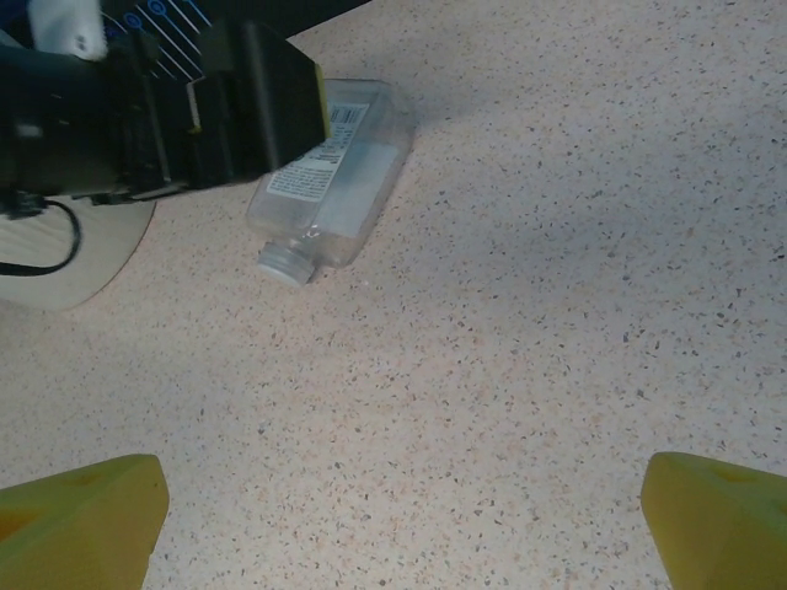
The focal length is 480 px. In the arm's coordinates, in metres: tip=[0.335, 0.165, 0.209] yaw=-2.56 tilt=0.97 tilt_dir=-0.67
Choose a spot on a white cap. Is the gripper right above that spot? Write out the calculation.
White cap: pixel (283, 263)
Where the gripper would land: (557, 507)
Offset right in the picture ≈ -0.161 m
Offset up in the picture ≈ 0.163 m
Picture right, in the arm's axes = (cos(yaw), sin(yaw)) = (cos(-2.56), sin(-2.56)) = (-0.836, -0.549)
Picture up, in the arm's axes = (-sin(yaw), cos(yaw)) = (0.549, -0.836)
Move = offset right · picture right + offset up · picture up = -0.161 · (-0.836, -0.549) + 0.163 · (0.549, -0.836) = (0.224, -0.048) m
New position = tip + move = (0.335, 0.165) + (0.224, -0.048) = (0.559, 0.117) m
Length of the move = √(0.224² + (-0.048)²) = 0.229 m
Lined up (within 0.02 m)? 0.229 ≥ 0.02, so no
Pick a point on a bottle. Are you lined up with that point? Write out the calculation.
Bottle: pixel (315, 209)
Where the gripper would land: (557, 507)
Offset right in the picture ≈ -0.127 m
Offset up in the picture ≈ 0.191 m
Picture right, in the arm's axes = (cos(yaw), sin(yaw)) = (cos(-2.56), sin(-2.56)) = (-0.836, -0.549)
Picture up, in the arm's axes = (-sin(yaw), cos(yaw)) = (0.549, -0.836)
Move = offset right · picture right + offset up · picture up = -0.127 · (-0.836, -0.549) + 0.191 · (0.549, -0.836) = (0.211, -0.090) m
New position = tip + move = (0.335, 0.165) + (0.211, -0.090) = (0.546, 0.075) m
Length of the move = √(0.211² + (-0.090)²) = 0.229 m
Lined up (within 0.02 m)? 0.229 ≥ 0.02, so no
